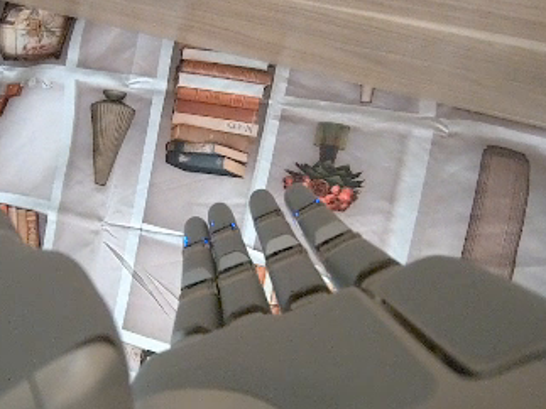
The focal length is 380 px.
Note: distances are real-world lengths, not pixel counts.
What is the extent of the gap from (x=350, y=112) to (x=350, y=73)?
46mm

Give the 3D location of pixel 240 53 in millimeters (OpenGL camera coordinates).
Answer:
(-48, 190, -525)

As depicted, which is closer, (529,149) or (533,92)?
(533,92)

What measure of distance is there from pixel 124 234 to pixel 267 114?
0.878 ft

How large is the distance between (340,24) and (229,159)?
21.3 cm

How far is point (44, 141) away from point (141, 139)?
17.3 centimetres

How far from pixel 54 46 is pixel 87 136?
141 millimetres

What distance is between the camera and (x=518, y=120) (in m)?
0.527

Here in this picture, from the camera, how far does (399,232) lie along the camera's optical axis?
515mm

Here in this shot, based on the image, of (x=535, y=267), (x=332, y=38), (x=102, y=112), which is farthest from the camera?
(x=102, y=112)

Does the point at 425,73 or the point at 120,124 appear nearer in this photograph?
the point at 425,73

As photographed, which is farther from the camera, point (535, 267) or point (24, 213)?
point (24, 213)

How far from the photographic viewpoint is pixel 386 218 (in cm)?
51.8

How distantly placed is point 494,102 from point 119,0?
0.455 metres

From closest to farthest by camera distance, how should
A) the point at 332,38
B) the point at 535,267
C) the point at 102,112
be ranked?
the point at 332,38
the point at 535,267
the point at 102,112

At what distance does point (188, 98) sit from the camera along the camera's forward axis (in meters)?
0.539

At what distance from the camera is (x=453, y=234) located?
1.678 feet

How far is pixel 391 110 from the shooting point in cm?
53.1

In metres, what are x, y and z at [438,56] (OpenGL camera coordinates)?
(0.154, 0.131, -0.415)

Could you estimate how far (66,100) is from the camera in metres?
0.552

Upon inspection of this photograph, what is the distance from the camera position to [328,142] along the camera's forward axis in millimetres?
527

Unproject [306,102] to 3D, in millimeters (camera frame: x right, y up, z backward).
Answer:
(39, 125, -529)

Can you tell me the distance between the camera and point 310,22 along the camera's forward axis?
1.329ft
